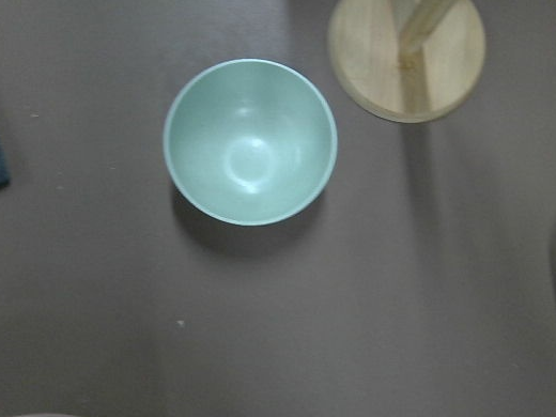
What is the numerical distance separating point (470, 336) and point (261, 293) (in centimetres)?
19.1

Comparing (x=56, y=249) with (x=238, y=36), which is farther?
(x=238, y=36)

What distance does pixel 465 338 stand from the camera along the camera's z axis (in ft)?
1.417

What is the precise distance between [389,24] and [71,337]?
39.3 centimetres

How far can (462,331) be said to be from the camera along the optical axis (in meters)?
0.432

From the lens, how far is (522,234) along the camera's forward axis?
447 mm

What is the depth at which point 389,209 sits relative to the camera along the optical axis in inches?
17.46

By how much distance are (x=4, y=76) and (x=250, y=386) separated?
1.120 ft

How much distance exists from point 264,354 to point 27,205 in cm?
23.7

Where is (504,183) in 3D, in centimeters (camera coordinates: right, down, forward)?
(21.0, -2.3, 45.2)

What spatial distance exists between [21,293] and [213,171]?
7.39 inches

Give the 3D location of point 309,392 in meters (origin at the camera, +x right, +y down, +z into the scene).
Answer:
(0.027, 0.158, 0.419)

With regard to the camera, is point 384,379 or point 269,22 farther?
point 269,22

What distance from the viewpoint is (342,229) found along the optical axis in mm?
439

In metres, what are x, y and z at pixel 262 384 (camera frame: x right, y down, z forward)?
(-0.013, 0.149, 0.417)

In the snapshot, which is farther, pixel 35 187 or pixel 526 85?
pixel 526 85

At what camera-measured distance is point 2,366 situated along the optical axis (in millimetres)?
408

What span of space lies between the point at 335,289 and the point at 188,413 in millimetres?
161

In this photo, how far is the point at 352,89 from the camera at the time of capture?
44.8 cm

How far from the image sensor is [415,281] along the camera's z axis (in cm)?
43.6

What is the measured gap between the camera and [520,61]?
1.539ft
